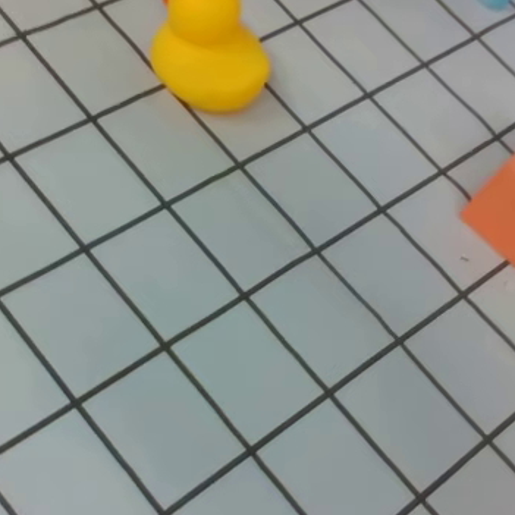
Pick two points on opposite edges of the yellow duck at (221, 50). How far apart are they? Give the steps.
Actual size ≈ 4.6 cm
Edge pixels: (151, 50), (263, 50)
Size in the image = 263 - 151 = 112 px
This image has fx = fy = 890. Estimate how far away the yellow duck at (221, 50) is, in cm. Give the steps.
Depth = focal length · actual size / size in the image = 890 · 4.6 / 112 = 36.6 cm
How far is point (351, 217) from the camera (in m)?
0.367
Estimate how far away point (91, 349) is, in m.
0.310
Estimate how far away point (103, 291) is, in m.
0.322
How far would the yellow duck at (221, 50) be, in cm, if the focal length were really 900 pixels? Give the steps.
Depth = focal length · actual size / size in the image = 900 · 4.6 / 112 = 37.0 cm
